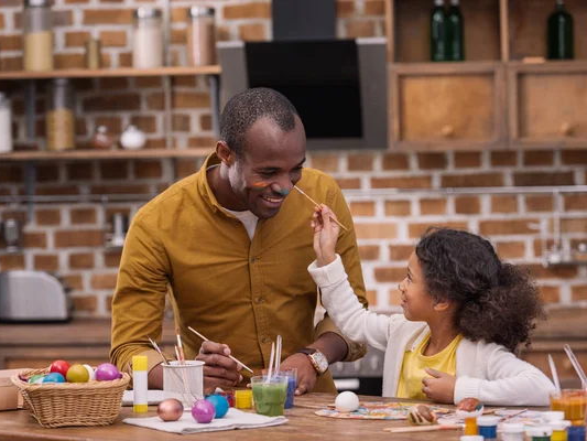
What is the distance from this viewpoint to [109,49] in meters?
7.92

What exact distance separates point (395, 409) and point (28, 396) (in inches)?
30.3

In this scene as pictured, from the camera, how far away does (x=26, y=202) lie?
315 inches

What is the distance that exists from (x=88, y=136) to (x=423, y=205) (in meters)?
1.48

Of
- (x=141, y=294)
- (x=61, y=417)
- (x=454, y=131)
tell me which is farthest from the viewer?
(x=454, y=131)

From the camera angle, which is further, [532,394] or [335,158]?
[335,158]

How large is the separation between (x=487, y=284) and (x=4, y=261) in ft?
13.6

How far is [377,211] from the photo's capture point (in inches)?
309

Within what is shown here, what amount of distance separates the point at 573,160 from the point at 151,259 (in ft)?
12.2

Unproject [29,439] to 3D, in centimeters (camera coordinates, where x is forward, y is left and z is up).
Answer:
(349, 51, -42)

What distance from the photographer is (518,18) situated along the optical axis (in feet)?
25.2

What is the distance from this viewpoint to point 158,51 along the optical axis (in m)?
7.52

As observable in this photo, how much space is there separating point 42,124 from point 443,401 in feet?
14.3

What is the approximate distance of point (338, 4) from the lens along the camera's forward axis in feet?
25.3

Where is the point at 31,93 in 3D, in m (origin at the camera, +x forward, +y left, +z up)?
(7.84, 1.13, 0.55)

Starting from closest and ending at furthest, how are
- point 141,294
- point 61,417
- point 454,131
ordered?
point 61,417 → point 141,294 → point 454,131

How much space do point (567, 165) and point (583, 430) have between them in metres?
4.63

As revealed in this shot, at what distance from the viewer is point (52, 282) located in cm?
755

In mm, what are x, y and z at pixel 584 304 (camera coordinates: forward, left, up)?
(7774, -1241, -360)

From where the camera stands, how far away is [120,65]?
791 cm

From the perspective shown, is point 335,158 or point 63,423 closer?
point 63,423

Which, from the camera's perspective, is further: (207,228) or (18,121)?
(18,121)

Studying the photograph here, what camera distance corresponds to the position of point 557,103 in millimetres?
7209
